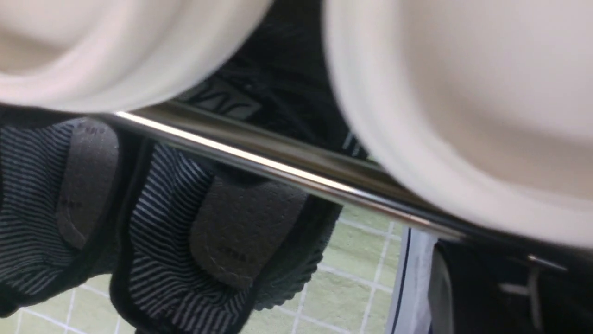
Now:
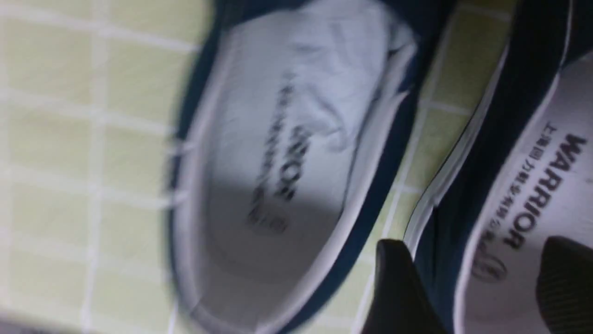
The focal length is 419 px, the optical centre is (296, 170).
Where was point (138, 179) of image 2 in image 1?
out of view
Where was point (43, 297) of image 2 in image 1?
out of view
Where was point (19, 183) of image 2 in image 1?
out of view
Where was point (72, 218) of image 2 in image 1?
out of view
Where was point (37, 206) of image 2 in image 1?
out of view
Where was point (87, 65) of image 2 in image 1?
out of view
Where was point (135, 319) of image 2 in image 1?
out of view
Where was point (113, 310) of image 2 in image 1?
out of view
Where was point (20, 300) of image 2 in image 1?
out of view
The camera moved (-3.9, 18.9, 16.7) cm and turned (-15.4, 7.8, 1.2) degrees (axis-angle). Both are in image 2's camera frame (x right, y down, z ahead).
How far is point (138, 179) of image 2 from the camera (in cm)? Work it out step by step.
Same point in image 1: out of view, so can't triangulate
Depth ≈ 23.2 cm
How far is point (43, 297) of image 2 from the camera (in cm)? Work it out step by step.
Same point in image 1: out of view, so can't triangulate
Depth ≈ 26.5 cm
